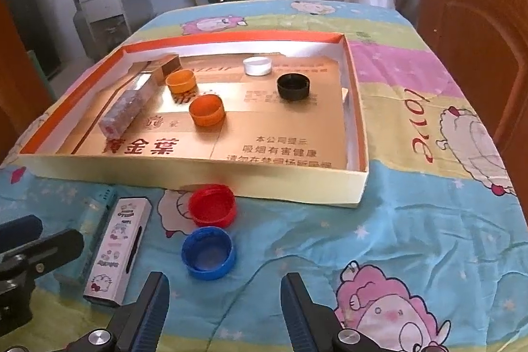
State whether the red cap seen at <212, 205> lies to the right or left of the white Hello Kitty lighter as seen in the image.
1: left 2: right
2

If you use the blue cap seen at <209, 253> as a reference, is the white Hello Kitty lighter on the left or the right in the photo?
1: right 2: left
2

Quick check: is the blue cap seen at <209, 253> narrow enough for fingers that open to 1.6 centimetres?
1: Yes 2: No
2

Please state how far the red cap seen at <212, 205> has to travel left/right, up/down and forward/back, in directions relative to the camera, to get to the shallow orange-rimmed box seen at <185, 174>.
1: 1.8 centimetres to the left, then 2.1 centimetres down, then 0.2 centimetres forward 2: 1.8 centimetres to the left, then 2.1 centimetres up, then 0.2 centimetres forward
2

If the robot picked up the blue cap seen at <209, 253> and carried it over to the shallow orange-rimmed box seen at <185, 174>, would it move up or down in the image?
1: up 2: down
1

